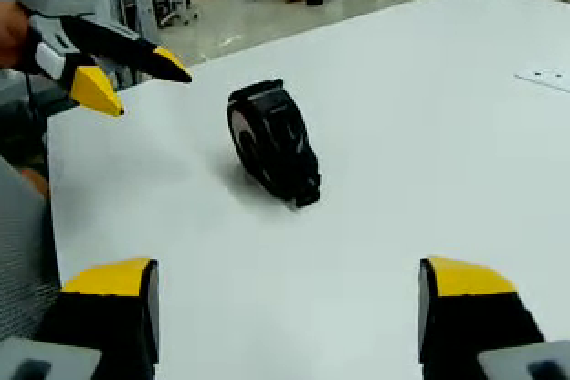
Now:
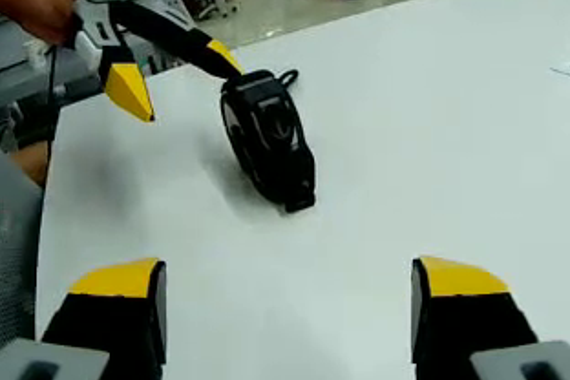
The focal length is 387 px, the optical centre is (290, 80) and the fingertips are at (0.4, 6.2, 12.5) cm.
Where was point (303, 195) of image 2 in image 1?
[309, 192]
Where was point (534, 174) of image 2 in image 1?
[508, 170]
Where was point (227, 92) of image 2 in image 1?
[237, 101]
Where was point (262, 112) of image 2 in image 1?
[273, 118]
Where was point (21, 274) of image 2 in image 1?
[42, 286]
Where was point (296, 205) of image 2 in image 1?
[303, 201]
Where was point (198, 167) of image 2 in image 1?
[204, 172]
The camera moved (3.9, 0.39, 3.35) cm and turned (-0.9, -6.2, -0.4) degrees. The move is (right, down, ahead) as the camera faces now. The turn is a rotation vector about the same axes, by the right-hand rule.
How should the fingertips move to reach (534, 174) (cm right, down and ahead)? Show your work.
In image 1: (508, 170)
Lens distortion: too large to triangulate
Depth ≈ 25.0 cm
Right of the camera ≈ 18.9 cm
Down from the camera ≈ 7.3 cm
From the fingertips = (right, down, depth) - fingertips = (18.9, 7.3, 25.0) - (0.4, 6.2, 12.5) = (18.5, 1.1, 12.5) cm
Between the fingers? no
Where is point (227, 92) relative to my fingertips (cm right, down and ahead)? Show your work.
In image 1: (237, 101)
Lens distortion: small
Corrected for the turn = (237, 101) rotated by (0.9, 6.2, 0.4) degrees = (279, 95)
Disparity in x = 279 - 227 = 52 px
Pixels from centre = 279 - 290 = -11 px
Depth = (focal length × move right - pixels from centre × move ahead) / disparity = (387 × 3.9 - (-11) × 3.35) / 52 = (1509.3 - (-36.85)) / 52 = 1546.15 / 52 = 29.7 cm
Right of the camera = (x - centre x) × depth / focal length = (227 - 290) × 29.7 / 387 = -4.8 cm
Down from the camera = (y - centre y) × depth / focal length = (92 - 80) × 29.7 / 387 = 0.9 cm
From the fingertips = (right, down, depth) - fingertips = (-4.8, 0.9, 29.7) - (0.4, 6.2, 12.5) = (-5.2, -5.3, 17.2) cm
Between the fingers? no
